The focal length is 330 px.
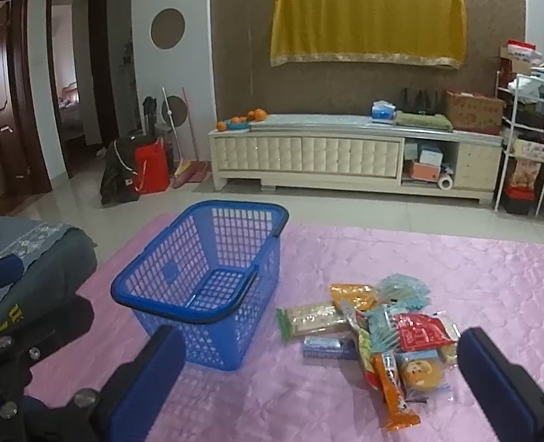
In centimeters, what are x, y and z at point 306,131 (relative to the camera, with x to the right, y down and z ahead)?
(18.1, -49.5, 174.2)

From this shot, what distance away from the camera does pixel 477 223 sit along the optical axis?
1461mm

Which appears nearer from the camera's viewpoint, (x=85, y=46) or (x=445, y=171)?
(x=445, y=171)

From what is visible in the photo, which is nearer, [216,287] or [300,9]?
[216,287]

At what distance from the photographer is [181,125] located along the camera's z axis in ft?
7.446

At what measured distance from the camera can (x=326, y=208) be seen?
1.722 metres

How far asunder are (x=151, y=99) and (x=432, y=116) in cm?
187.9

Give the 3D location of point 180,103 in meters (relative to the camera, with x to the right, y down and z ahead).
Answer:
(-0.687, -0.852, 2.194)

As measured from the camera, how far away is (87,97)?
3.295 meters

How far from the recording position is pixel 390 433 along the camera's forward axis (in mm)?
288

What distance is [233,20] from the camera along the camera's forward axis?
73.44 inches

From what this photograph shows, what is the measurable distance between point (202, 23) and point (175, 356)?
2316mm

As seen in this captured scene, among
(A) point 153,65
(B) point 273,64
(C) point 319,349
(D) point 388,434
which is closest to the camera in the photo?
(D) point 388,434

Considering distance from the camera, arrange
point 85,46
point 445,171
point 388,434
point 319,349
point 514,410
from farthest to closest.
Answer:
point 85,46 > point 445,171 > point 319,349 > point 388,434 > point 514,410

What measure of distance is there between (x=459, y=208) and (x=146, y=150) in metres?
1.975

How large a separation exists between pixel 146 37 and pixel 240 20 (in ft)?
2.454

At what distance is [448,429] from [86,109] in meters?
4.329

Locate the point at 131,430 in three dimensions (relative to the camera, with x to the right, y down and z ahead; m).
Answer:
(-0.042, 0.057, 0.071)

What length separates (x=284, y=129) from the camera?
1770 mm

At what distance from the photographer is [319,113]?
6.635 feet

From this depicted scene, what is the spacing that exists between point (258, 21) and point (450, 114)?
133.8 centimetres

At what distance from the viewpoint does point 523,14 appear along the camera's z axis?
1.246 m
